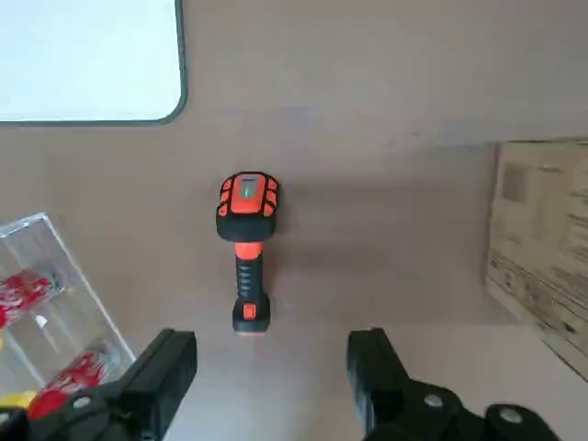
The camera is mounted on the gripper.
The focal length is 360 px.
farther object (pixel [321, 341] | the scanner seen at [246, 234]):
Pixel [321, 341].
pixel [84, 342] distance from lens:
20.9 inches.
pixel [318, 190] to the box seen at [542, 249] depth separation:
4.5 inches.
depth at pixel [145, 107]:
17.6 inches.
